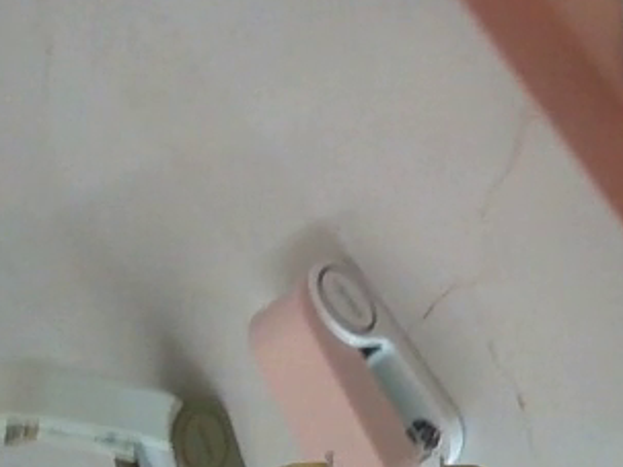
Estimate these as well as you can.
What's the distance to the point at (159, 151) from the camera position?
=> 10.2 inches
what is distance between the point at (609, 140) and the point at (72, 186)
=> 7.2 inches
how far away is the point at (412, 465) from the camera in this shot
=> 7.7 inches
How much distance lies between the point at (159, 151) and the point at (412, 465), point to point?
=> 5.0 inches
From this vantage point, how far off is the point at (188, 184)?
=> 10.1 inches
